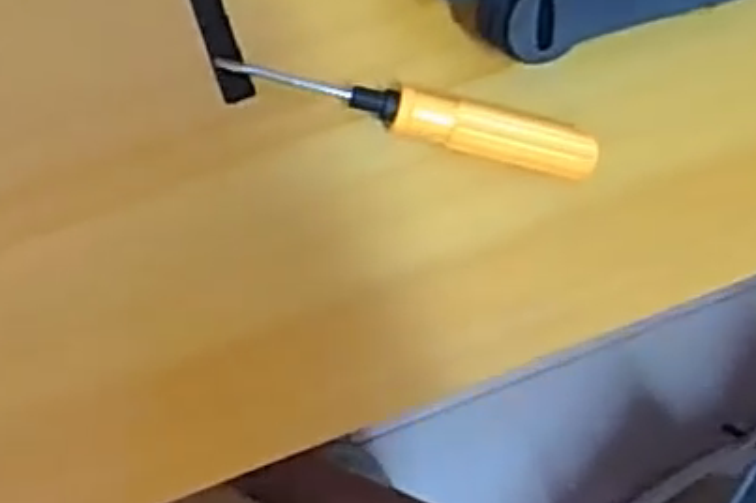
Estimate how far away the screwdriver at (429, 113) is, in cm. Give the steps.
Edge pixels: (212, 62), (597, 161)
True size parallel to the image plane ≈ 13.0 cm
Size in pixels = √((597 - 212)² + (161 - 62)²) = 398 px
Focal length ≈ 1090 px
Depth = focal length × true size / size in pixels = 1090 × 13.0 / 398 = 35.6 cm
